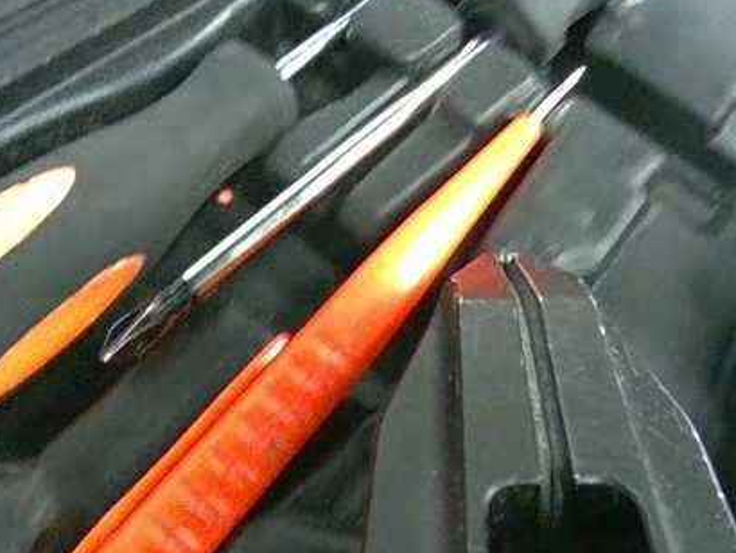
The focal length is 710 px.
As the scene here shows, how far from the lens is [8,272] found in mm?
97

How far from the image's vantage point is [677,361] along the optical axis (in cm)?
12.1

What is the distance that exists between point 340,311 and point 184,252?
0.102ft

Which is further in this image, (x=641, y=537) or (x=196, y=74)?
(x=196, y=74)

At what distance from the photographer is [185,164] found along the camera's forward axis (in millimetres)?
109

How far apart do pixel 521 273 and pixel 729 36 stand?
96 millimetres

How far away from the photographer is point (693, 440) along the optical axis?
0.06 metres

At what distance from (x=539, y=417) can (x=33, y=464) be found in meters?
0.07

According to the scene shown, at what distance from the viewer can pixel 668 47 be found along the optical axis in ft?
0.47

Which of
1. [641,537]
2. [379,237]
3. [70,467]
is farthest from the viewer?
[379,237]

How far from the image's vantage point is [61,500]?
3.62 inches

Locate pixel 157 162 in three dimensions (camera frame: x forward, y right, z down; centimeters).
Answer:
(10.7, -3.1, -1.7)

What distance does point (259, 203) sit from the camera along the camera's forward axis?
0.398 ft

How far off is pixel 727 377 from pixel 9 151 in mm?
123

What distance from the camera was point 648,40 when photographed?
0.467 feet

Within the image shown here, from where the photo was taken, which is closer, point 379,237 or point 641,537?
point 641,537

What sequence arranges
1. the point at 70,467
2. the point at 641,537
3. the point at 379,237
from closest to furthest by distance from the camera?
the point at 641,537, the point at 70,467, the point at 379,237

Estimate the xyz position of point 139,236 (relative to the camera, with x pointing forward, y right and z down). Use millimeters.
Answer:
(107, -33, -6)

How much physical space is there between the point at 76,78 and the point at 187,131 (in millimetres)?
22

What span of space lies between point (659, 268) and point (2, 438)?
113 mm

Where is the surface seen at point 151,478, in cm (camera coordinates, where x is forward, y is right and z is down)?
(9.4, -2.7, 2.6)

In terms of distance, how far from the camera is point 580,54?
0.15 m

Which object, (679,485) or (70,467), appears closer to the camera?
(679,485)
